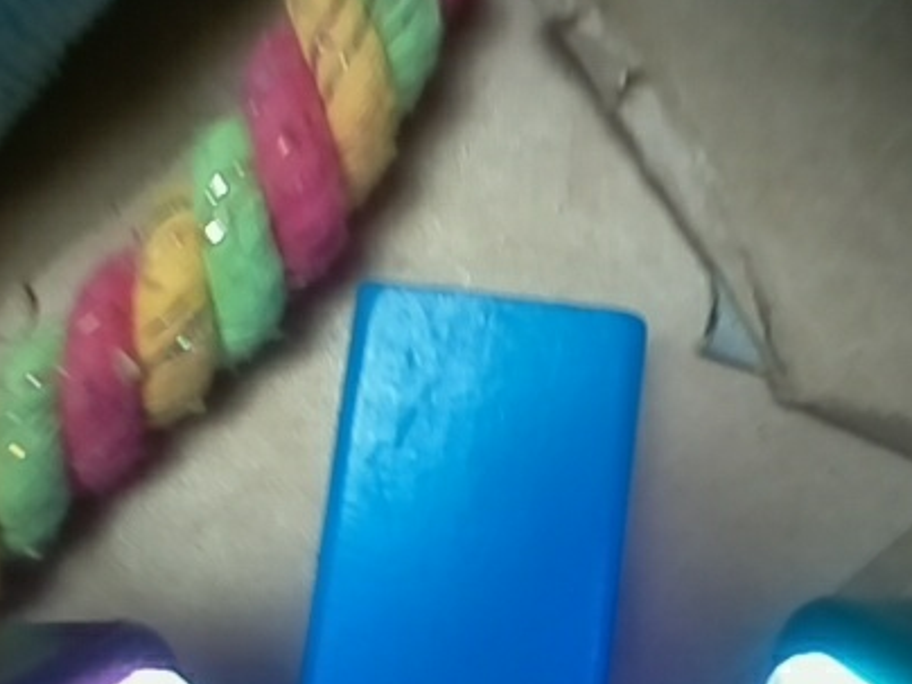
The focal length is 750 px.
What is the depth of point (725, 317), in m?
0.092
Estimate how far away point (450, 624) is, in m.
0.079
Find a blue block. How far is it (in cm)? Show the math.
Position in the image: (454, 671)
Endpoints: (317, 588), (610, 626)
Apparent size = sqrt((610 - 317)**2 + (626 - 588)**2) = 295 px
Actual size ~ 3.2 cm
Distance from the camera = focal length * actual size / apparent size = 750 * 3.2 / 295 = 8.1 cm
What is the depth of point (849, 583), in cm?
8.9
